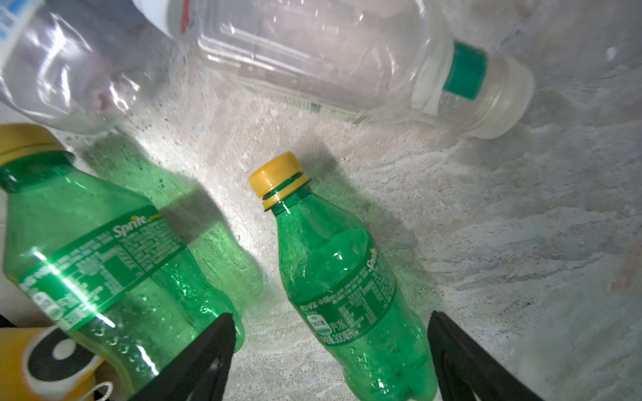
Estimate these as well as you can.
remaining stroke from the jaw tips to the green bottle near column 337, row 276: 2.2 cm
